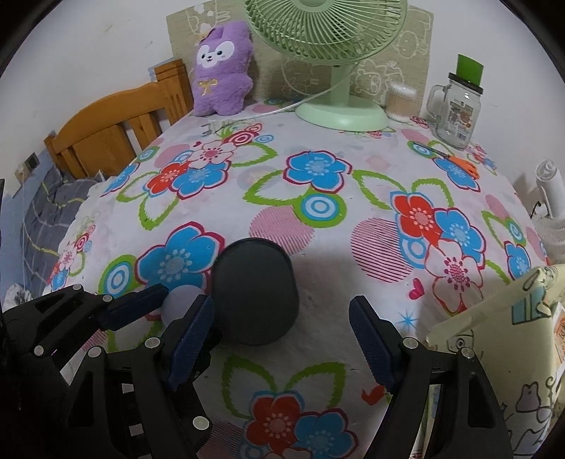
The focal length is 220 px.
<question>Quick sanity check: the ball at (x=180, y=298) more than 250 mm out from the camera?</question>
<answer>no</answer>
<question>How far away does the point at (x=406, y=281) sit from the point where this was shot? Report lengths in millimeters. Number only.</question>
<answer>145</answer>
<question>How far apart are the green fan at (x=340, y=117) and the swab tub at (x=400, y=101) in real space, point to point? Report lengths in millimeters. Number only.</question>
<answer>154</answer>
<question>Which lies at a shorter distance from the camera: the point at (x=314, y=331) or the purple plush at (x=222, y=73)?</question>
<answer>point at (x=314, y=331)</answer>
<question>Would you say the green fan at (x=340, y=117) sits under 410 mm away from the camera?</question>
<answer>yes</answer>
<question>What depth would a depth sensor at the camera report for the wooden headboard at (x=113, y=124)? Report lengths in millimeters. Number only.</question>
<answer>469</answer>
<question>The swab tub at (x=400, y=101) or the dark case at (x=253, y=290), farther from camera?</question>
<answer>swab tub</answer>
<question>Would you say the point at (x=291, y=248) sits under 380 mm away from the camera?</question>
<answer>yes</answer>
